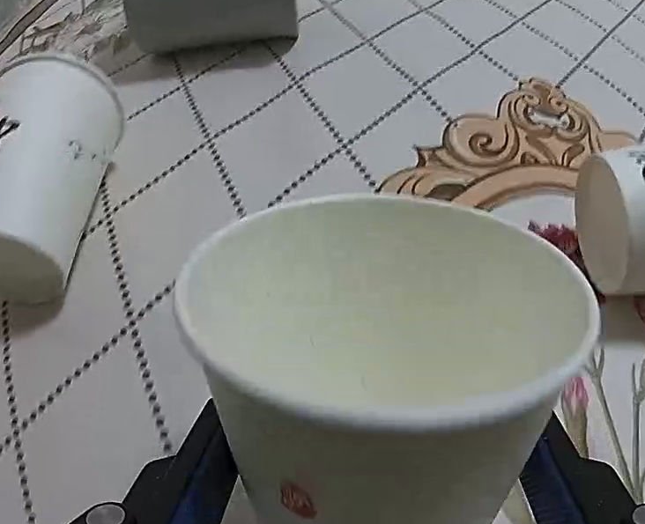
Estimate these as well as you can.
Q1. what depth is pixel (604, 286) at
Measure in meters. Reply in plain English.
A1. Approximately 0.187 metres.

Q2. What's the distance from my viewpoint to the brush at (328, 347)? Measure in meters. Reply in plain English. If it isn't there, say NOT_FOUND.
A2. NOT_FOUND

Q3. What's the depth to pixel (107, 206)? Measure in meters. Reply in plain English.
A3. Close to 0.245 metres.

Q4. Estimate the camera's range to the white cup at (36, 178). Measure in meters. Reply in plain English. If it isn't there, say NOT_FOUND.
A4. It's about 0.186 metres away.

